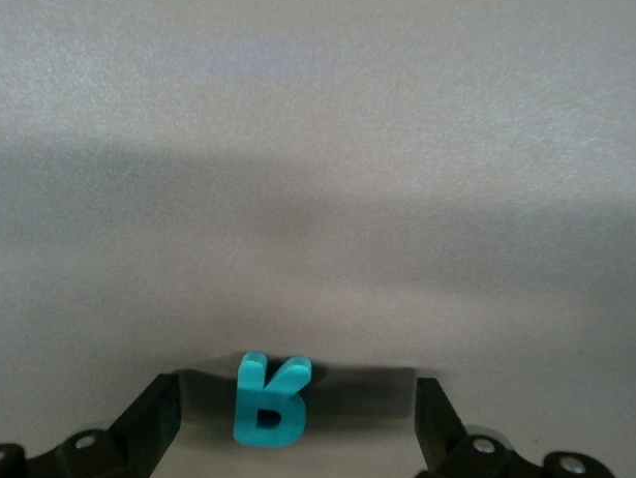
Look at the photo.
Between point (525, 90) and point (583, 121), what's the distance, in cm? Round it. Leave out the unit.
2
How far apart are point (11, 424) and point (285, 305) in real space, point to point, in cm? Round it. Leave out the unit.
11
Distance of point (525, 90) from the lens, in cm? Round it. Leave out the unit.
13
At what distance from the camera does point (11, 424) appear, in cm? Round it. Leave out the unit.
15
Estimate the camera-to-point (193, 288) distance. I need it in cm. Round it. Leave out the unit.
14
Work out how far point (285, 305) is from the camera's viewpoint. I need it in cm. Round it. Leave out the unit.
14
